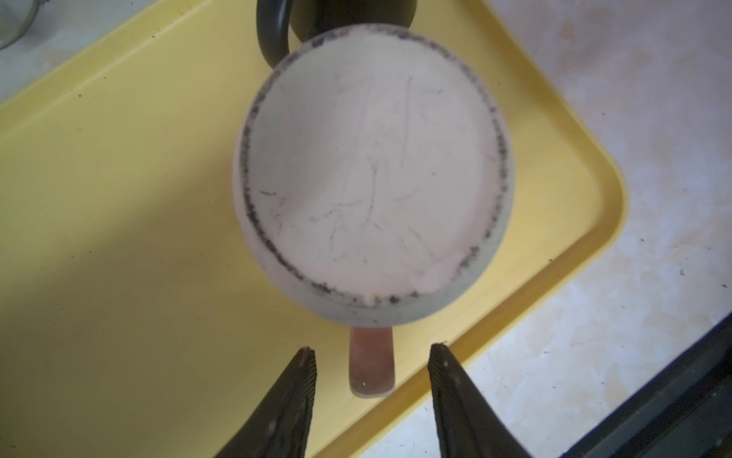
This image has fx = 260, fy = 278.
camera proximity the point at 498,86 vs the mug near 372,170: mug near 372,170
nearest pick (the point at 381,422, the point at 435,243): point at 435,243
proximity winner the point at 424,83 vs the point at 495,84: point at 424,83
the mug near 372,170 / the point at 500,380 distance (centimeters): 15.4
